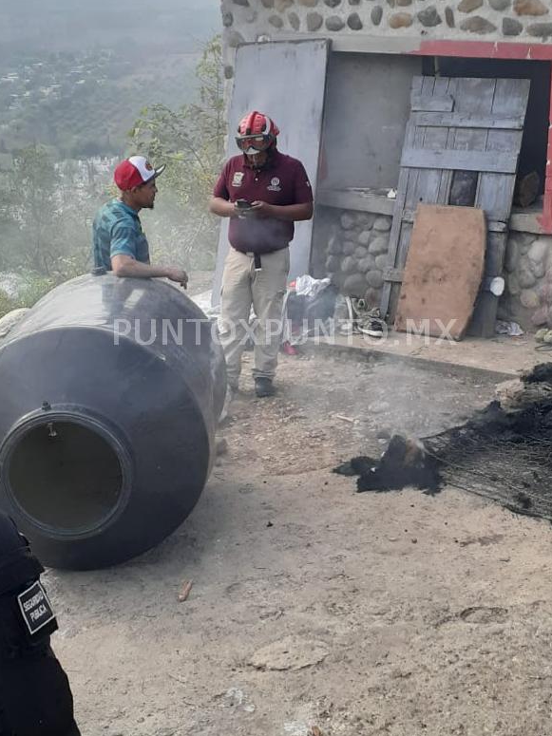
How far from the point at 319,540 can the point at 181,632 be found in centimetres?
105

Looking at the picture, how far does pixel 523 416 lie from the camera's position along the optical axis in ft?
21.1

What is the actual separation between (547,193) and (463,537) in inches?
169

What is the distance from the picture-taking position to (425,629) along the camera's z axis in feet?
13.9

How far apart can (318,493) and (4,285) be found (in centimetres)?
1320

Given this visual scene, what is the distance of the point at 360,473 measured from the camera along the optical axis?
5936 mm

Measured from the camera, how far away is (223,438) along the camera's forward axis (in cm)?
660

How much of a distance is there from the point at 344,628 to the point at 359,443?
2.32 metres

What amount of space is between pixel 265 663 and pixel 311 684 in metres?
0.25

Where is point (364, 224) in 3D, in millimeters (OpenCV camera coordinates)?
(887, -1439, 9405)

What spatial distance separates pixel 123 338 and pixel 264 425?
2426 millimetres

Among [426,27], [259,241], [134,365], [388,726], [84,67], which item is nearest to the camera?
[388,726]

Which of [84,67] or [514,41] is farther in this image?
[84,67]

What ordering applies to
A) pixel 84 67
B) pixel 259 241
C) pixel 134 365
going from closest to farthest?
pixel 134 365
pixel 259 241
pixel 84 67

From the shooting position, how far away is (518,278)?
869cm

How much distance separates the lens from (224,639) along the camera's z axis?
427 cm

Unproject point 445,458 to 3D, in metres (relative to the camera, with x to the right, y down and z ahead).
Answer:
(1.07, 0.57, 5.99)

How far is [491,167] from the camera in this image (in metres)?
8.65

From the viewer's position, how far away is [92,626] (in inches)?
174

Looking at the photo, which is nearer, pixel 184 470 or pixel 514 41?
pixel 184 470

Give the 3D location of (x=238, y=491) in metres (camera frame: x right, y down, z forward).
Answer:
(-0.23, 0.75, 5.80)

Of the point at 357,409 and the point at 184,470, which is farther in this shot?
the point at 357,409

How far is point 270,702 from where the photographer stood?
3831mm
